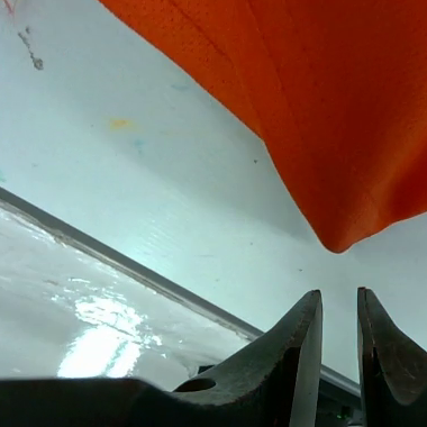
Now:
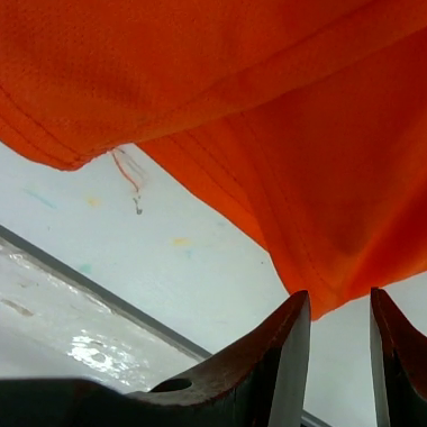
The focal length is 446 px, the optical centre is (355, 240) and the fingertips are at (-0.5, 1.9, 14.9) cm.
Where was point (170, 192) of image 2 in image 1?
[80, 24]
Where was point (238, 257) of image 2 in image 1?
[218, 152]
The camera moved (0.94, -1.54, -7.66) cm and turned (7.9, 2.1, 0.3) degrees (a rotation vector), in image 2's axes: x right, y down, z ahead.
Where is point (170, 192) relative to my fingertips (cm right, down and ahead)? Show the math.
Match in image 1: (80, 24)
Lens distortion: small
With the camera's turn undone = (80, 24) rotated by (-7.9, -2.1, -0.3) degrees = (72, 93)
Shift in y = 93 - 192 = -99 px
Pixels from centre = 93 - 240 = -147 px
Depth = (focal length · move down - pixels from centre · move ahead) / shift = (446 · (-1.54) - (-147) · (-7.66)) / (-99) = (-686.84 - 1126.02) / (-99) = -1812.86 / (-99) = 18.3 cm
Right of the camera = (x - centre x) · depth / focal length = (170 - 355) · 18.3 / 446 = -7.6 cm
Down from the camera = (y - centre y) · depth / focal length = (192 - 240) · 18.3 / 446 = -2.0 cm
Offset = (right, down, depth) - fingertips = (-7.6, -2.0, 18.3) - (-0.5, 1.9, 14.9) = (-7.1, -3.9, 3.4) cm
Between the fingers? no
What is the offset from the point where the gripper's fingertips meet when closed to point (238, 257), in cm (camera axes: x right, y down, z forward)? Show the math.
Match in image 1: (218, 152)
Lens distortion: small
With the camera's turn undone = (218, 152) rotated by (-7.9, -2.1, -0.3) degrees = (202, 215)
Shift in y = 215 - 257 = -42 px
Pixels from centre = 215 - 240 = -25 px
Depth = (focal length · move down - pixels from centre · move ahead) / shift = (446 · (-1.54) - (-25) · (-7.66)) / (-42) = (-686.84 - 191.5) / (-42) = -878.34 / (-42) = 20.9 cm
Right of the camera = (x - centre x) · depth / focal length = (238 - 355) · 20.9 / 446 = -5.5 cm
Down from the camera = (y - centre y) · depth / focal length = (257 - 240) · 20.9 / 446 = 0.8 cm
Offset = (right, down, depth) - fingertips = (-5.5, 0.8, 20.9) - (-0.5, 1.9, 14.9) = (-5.0, -1.1, 6.0) cm
Between the fingers? no
